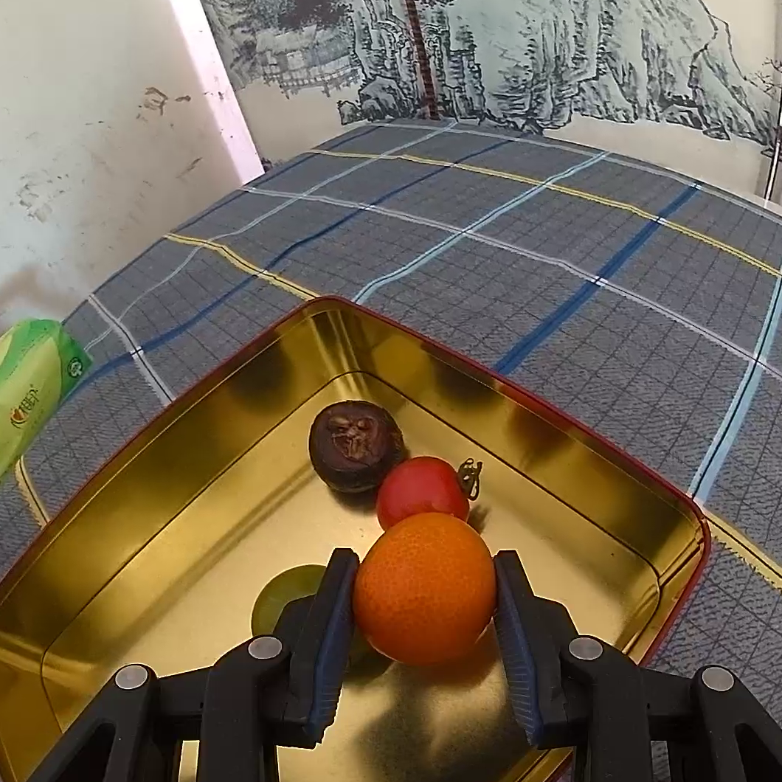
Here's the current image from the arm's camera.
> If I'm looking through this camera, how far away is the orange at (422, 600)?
98 mm.
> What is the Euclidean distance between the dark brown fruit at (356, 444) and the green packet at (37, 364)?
259 mm.
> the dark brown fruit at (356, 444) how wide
37 mm.
